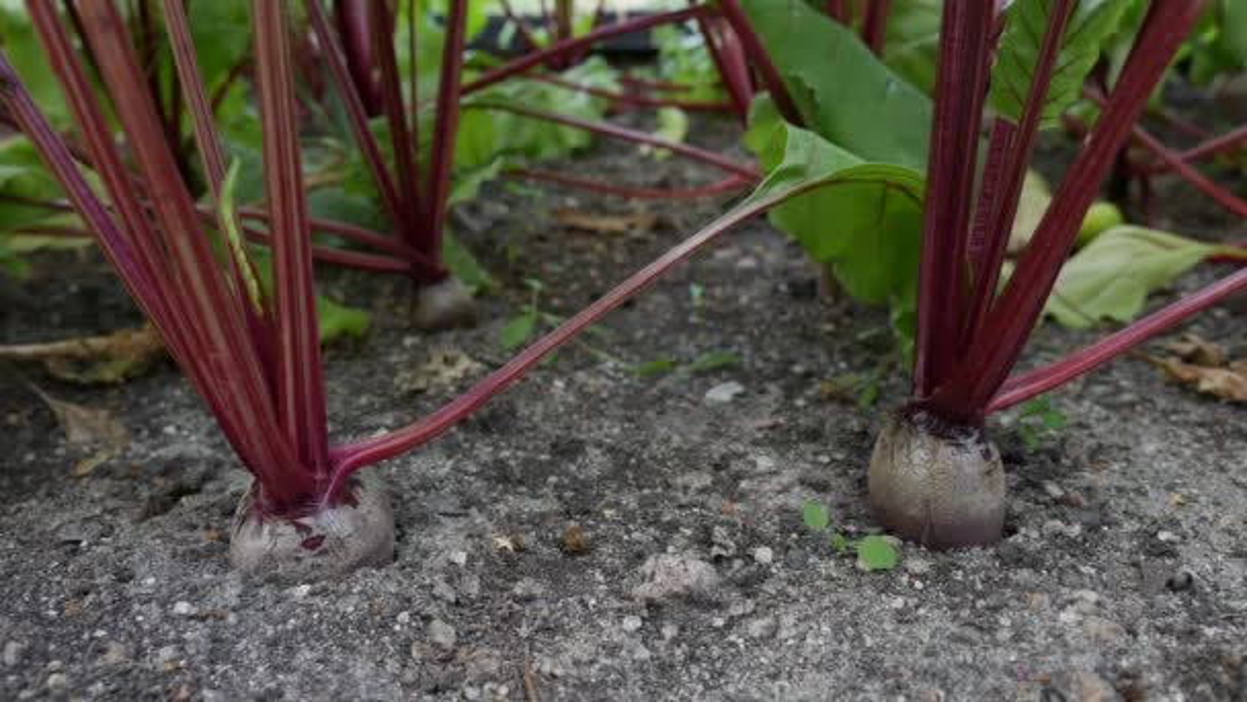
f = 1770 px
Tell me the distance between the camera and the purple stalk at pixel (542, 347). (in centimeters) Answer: Around 64.4 cm
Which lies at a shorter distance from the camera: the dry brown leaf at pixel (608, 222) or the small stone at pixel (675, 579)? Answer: The small stone
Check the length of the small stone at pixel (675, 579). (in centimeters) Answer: Around 3.2 cm
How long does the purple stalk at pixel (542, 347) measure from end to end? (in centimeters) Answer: Around 21.4 cm
